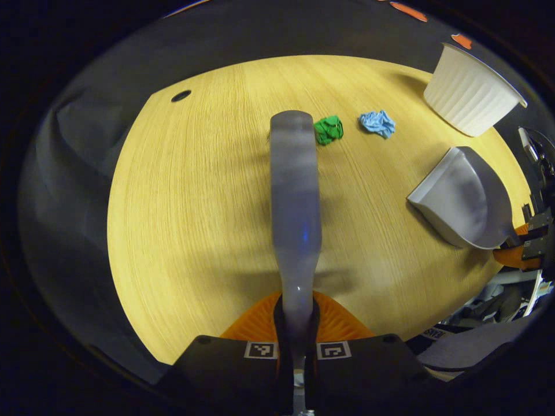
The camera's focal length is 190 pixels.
### Camera distance of pixel <266, 223>?
Measured from the camera, pixel <266, 223> is 185 mm away.

### For this image, determine the depth of pixel <171, 286>.
Along the camera's viewing axis, pixel <171, 286> is 167 mm out.

### How far off is pixel <333, 335> from whoever took this picture?
Pixel <333, 335> lies at roughly 74 mm from the camera.

### What's the depth of pixel <214, 266> in this frame?
In camera coordinates, pixel <214, 266> has a depth of 174 mm.

### Give the range difference of pixel <332, 145> relative to pixel <177, 269>.
The front-to-back separation from pixel <177, 269> back to pixel <332, 145> is 45 mm.

### Range to pixel <263, 337>?
The distance from the camera to pixel <263, 337> is 75 mm.

### What is the distance between pixel <266, 223> and pixel <214, 266>, measured point to point?
Straight-line distance, pixel <266, 223> to pixel <214, 266>: 75 mm.

